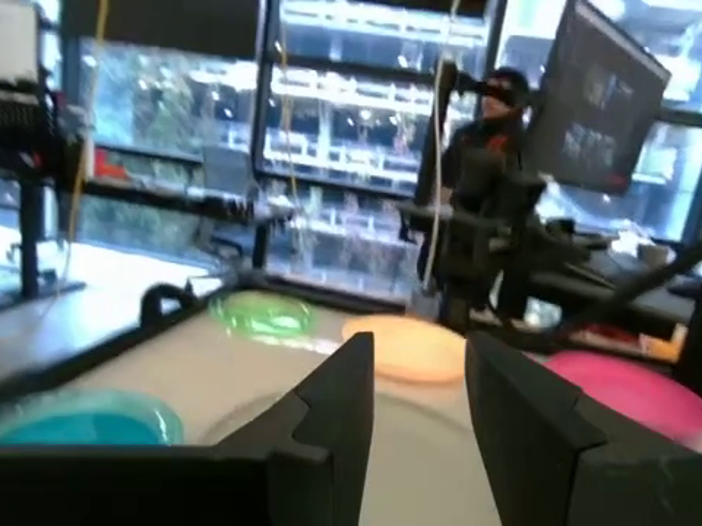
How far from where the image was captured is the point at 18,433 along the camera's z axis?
385 millimetres

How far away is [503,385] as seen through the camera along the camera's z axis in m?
0.079

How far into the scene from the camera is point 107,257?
3.588m

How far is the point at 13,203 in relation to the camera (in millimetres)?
3532

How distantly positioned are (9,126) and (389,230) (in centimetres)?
219.6

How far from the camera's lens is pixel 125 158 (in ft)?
11.471

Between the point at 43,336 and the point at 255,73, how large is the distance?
6.821 feet

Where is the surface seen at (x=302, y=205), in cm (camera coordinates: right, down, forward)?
(-34.8, -41.5, 343.7)

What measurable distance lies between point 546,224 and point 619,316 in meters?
0.436

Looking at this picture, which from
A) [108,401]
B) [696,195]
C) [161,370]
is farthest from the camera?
[696,195]

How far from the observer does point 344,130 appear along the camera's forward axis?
3.304 m

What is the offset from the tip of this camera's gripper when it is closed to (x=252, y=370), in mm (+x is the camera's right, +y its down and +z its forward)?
(-129, 104, 442)

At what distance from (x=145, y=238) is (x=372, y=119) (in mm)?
1852

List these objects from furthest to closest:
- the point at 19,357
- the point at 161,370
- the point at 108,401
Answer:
the point at 19,357 → the point at 161,370 → the point at 108,401

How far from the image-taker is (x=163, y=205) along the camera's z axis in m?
2.116

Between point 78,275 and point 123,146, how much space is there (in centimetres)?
97.9

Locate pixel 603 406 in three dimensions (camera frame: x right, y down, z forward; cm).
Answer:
(3.7, 2.1, 6.7)

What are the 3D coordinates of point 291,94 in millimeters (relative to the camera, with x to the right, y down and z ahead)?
(-405, -1168, 3302)

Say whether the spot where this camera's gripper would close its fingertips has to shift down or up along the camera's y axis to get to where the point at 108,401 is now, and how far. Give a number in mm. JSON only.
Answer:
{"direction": "down", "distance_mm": 108}

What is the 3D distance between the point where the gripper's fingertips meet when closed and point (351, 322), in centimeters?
60.2

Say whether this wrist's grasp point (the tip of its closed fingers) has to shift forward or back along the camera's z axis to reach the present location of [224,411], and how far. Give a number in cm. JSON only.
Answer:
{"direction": "forward", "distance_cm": 35.2}

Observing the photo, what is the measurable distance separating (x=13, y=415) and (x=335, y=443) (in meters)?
0.454

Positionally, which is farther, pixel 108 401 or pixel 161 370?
pixel 161 370

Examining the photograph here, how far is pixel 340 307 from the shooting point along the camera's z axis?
2.591ft

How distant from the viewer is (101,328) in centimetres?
249.7

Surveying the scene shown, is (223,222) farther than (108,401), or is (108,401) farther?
(223,222)

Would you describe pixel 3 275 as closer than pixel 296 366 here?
No
